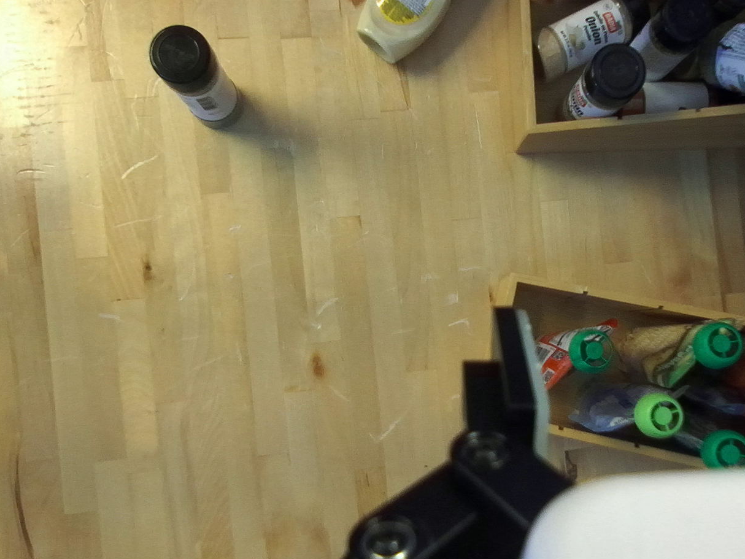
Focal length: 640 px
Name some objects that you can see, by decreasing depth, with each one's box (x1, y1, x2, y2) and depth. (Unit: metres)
1. pouch with green cap: [536, 319, 618, 390], 0.580 m
2. spice bottle: [619, 82, 720, 116], 0.570 m
3. pouch with green cap: [569, 384, 685, 439], 0.557 m
4. pouch with green cap: [617, 319, 743, 388], 0.520 m
5. spice bottle: [559, 44, 645, 120], 0.497 m
6. spice bottle: [150, 25, 242, 128], 0.478 m

